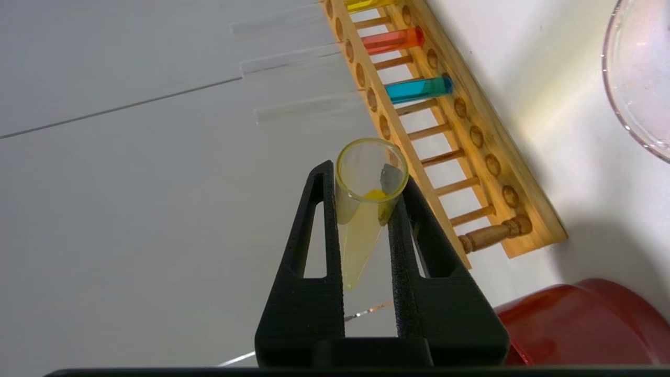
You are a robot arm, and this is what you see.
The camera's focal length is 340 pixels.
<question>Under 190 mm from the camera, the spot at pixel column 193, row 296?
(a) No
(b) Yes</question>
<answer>a</answer>
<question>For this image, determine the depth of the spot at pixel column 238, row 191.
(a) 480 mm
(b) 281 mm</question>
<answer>a</answer>
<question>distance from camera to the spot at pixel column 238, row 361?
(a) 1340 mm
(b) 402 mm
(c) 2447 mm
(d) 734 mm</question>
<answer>b</answer>
